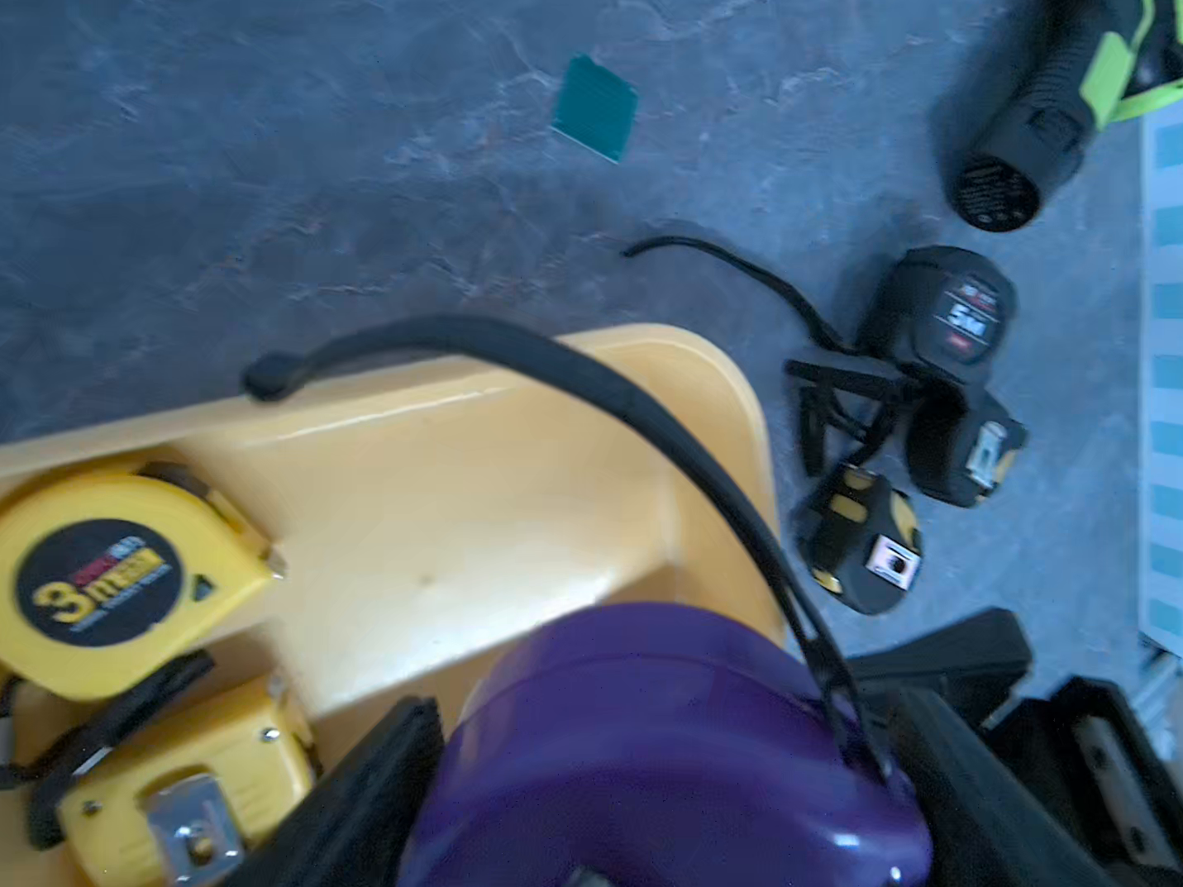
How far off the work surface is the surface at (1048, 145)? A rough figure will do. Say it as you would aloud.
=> Five centimetres
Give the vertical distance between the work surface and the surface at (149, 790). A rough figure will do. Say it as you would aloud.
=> Three centimetres
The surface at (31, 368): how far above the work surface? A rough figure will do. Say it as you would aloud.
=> Zero centimetres
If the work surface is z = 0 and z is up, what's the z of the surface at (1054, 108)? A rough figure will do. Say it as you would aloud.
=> Four centimetres
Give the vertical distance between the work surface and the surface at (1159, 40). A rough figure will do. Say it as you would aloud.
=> Five centimetres
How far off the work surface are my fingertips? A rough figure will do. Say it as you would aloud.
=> Fifteen centimetres
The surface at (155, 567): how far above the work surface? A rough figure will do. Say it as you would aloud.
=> Three centimetres
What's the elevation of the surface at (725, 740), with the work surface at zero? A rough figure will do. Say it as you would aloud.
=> Seventeen centimetres
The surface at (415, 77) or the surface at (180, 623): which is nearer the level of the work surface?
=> The surface at (415, 77)
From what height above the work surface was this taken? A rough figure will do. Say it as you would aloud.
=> Twenty-three centimetres
